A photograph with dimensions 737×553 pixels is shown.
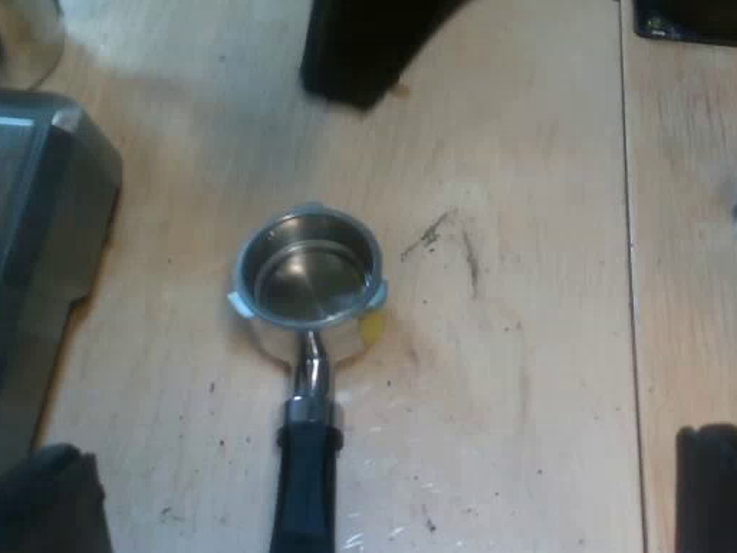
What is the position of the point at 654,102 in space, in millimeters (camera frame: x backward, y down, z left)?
(-444, -87, -144)

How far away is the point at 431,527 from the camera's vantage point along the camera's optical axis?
13.12 inches

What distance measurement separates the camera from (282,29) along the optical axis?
1.532 feet

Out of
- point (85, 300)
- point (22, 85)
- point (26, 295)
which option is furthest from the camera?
point (22, 85)

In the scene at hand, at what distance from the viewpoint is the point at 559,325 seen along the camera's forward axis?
1.242 ft

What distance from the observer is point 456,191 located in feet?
1.36

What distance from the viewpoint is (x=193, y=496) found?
1.108 ft

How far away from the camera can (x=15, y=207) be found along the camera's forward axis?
334 mm

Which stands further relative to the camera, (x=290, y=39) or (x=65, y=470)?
(x=290, y=39)

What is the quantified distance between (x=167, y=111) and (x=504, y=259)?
183 millimetres

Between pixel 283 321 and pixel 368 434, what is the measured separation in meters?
0.06

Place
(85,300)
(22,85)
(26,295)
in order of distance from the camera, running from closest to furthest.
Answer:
1. (26,295)
2. (85,300)
3. (22,85)

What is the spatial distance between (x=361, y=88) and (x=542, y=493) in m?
0.19

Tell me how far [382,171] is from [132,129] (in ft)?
0.41

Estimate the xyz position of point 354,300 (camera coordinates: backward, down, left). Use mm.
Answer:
(-365, 10, 6)

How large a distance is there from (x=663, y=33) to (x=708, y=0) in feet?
0.09

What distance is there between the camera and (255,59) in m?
0.46

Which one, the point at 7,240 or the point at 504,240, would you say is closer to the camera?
the point at 7,240

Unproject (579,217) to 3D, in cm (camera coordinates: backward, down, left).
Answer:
(-40.8, -2.7, -9.8)

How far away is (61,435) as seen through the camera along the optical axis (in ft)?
1.15

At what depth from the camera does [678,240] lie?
0.40 m

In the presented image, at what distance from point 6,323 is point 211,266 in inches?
3.91

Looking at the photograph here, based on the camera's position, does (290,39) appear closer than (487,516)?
No
